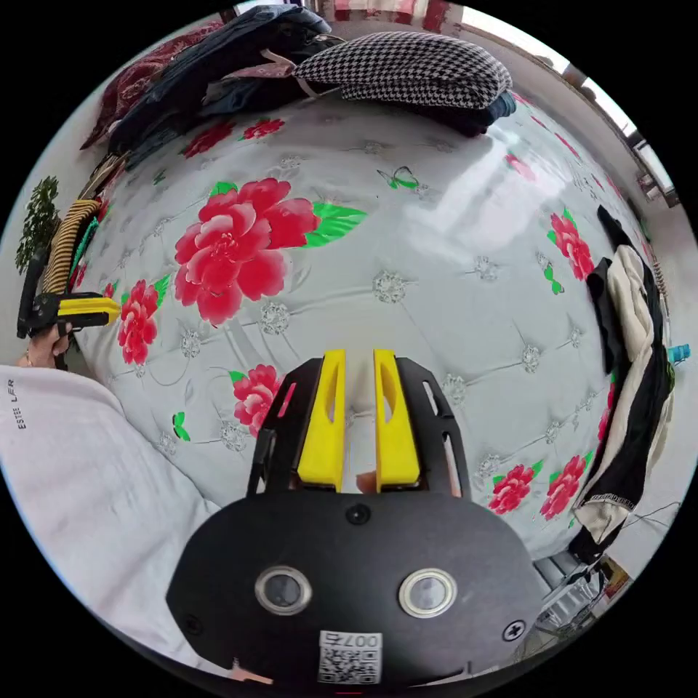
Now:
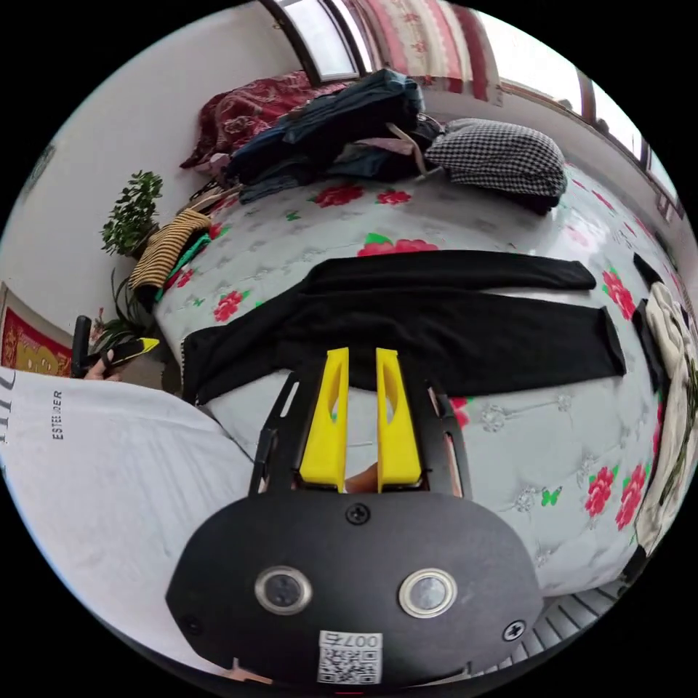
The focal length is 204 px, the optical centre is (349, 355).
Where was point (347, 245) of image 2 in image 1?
[195, 203]
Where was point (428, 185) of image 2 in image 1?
[314, 107]
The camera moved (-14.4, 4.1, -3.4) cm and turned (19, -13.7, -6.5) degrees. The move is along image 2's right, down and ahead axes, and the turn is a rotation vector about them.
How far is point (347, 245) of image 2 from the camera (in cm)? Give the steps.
Match in image 1: (195, 203)
Lens distortion: too large to triangulate
Depth ≈ 34.4 cm
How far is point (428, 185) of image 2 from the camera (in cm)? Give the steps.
Match in image 1: (314, 107)
Lens distortion: too large to triangulate
Depth ≈ 37.5 cm
